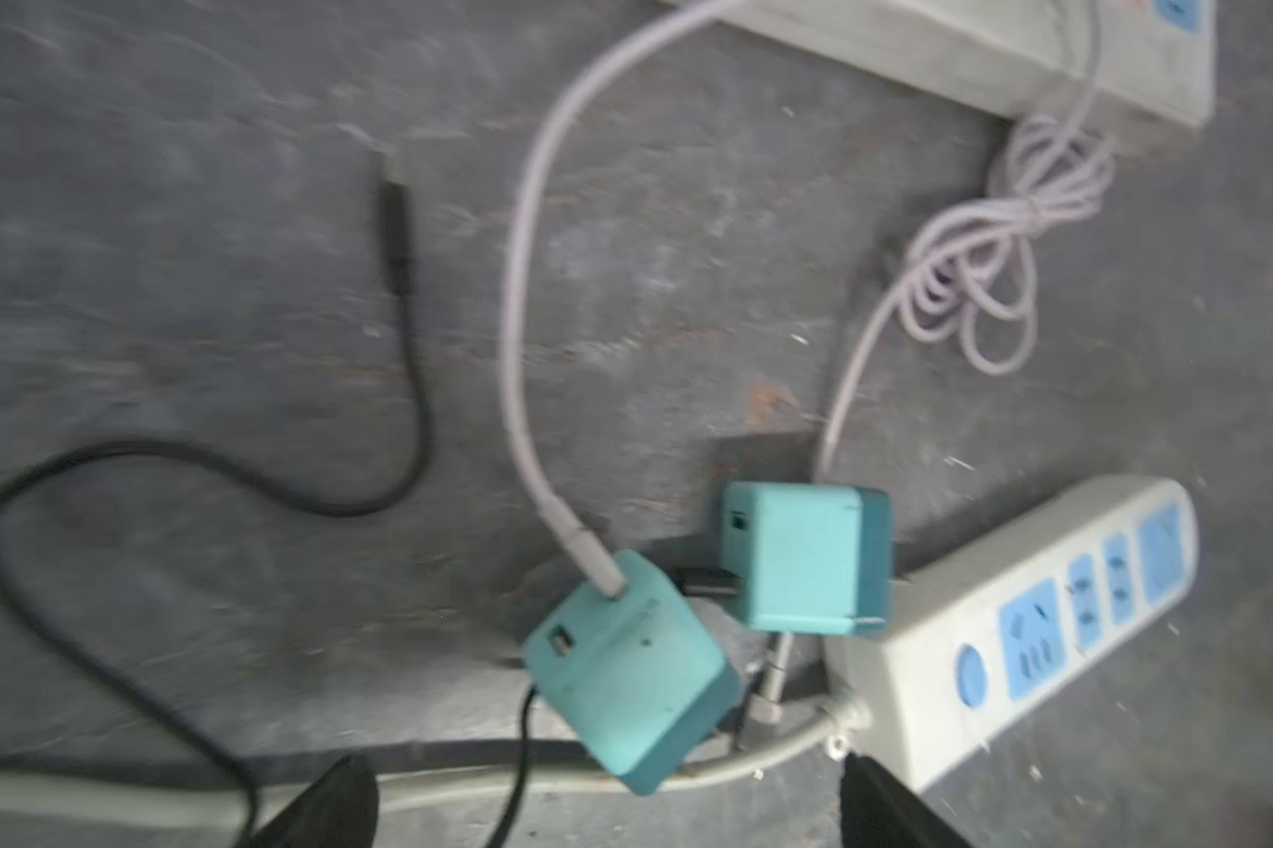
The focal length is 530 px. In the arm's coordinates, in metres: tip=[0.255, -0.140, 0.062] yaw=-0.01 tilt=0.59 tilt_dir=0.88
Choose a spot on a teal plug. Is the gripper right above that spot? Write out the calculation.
Teal plug: pixel (630, 677)
Spot straight below the gripper: (543, 697)
Error right in the picture ≈ 0.020 m
Error up in the picture ≈ 0.004 m
Picture right, in the arm's axes = (cos(yaw), sin(yaw)) = (cos(-0.01), sin(-0.01)) = (1.000, -0.010)
Picture up, in the arm's axes = (-sin(yaw), cos(yaw)) = (0.010, 1.000)
Move = error right × picture right + error up × picture up = 0.020 × (1.000, -0.010) + 0.004 × (0.010, 1.000) = (0.020, 0.004) m
New position = tip + move = (0.255, -0.140) + (0.020, 0.004) = (0.275, -0.136) m
Distance to move = √(0.020² + 0.004²) = 0.02040 m
Lined up (within 0.02 m)? 0.02040 ≥ 0.02, so no
